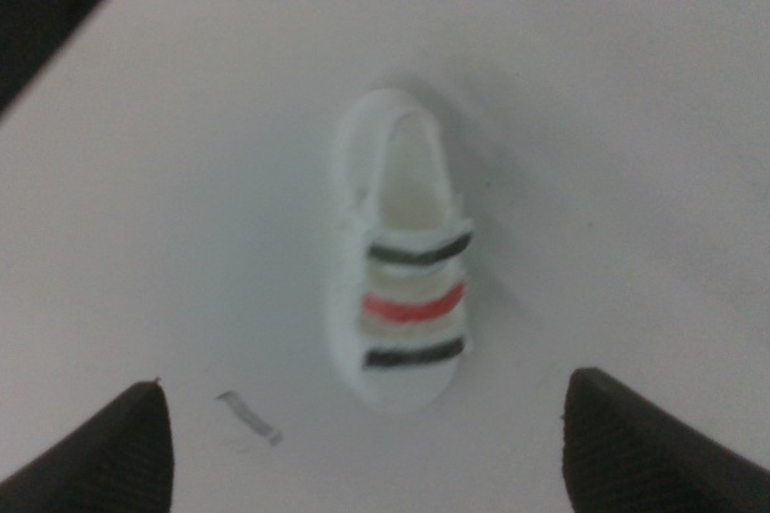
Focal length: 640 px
[INFO] the shoe at (404, 271) forward distance from tips along the gripper's pointing direction: 11.3 centimetres
[INFO] the shoe at (404, 271) sideways distance from gripper: 1.6 centimetres to the right
